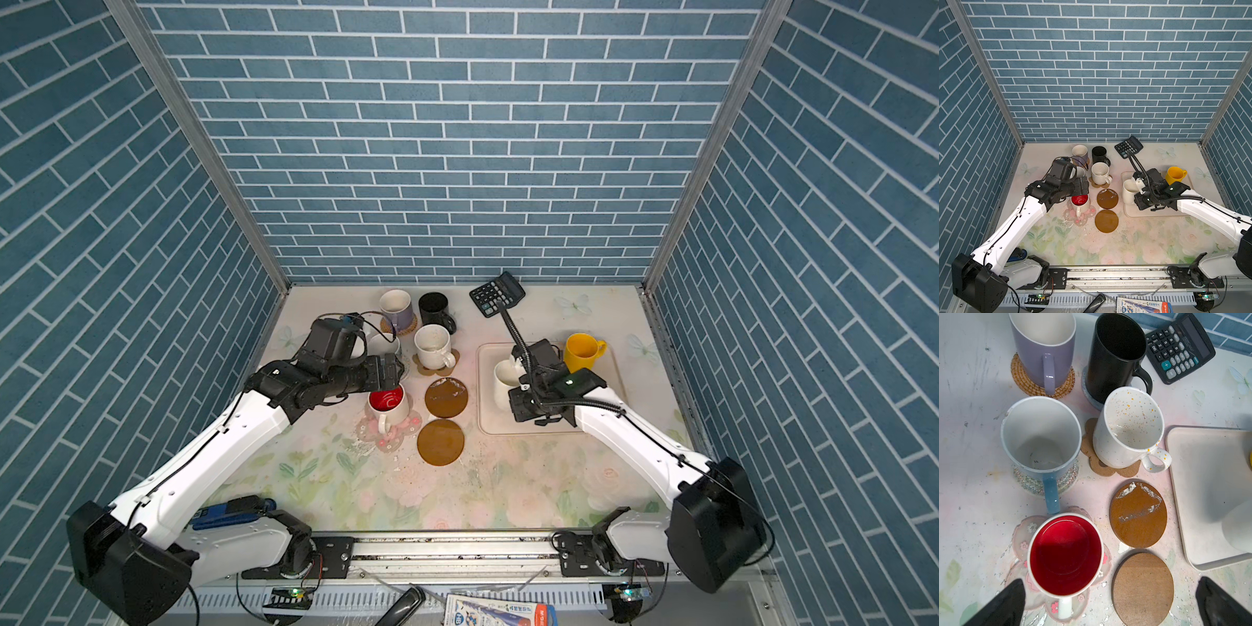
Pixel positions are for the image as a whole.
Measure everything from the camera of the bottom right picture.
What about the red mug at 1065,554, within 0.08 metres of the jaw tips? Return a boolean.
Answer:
False
